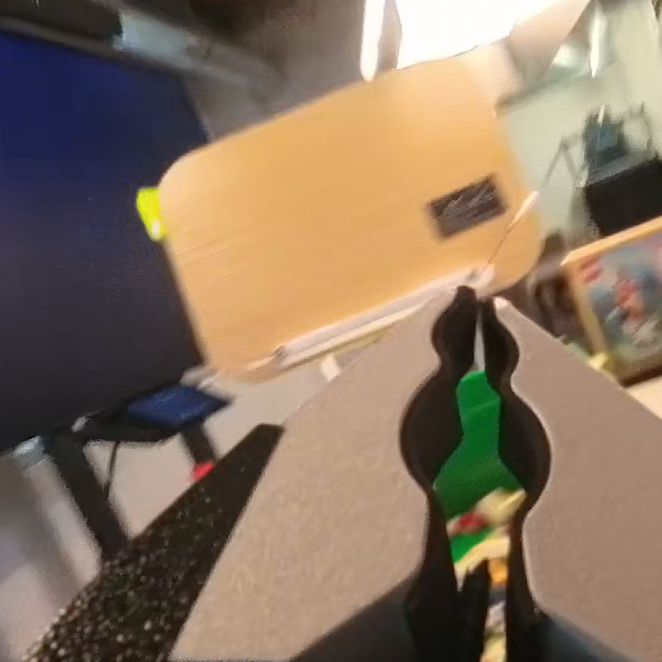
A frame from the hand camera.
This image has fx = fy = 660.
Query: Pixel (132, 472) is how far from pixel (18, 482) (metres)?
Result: Somewhere around 0.799m.
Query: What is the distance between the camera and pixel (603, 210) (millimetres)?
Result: Pixel (603, 210) sits about 3244mm away.
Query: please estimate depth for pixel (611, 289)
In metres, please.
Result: About 0.630m.
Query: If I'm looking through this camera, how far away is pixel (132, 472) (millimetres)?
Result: Its depth is about 3530mm.
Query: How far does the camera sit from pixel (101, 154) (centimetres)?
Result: It's roughly 202.4cm from the lens.
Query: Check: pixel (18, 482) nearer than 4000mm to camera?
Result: Yes.
